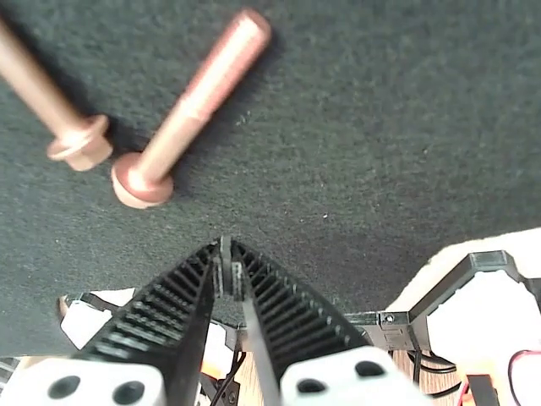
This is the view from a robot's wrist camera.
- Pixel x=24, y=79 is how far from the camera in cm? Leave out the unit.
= 11.3
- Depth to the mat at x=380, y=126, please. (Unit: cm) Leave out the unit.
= 10.9
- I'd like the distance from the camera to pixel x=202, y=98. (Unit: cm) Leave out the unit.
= 10.8
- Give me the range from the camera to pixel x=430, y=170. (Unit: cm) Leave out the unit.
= 11.9
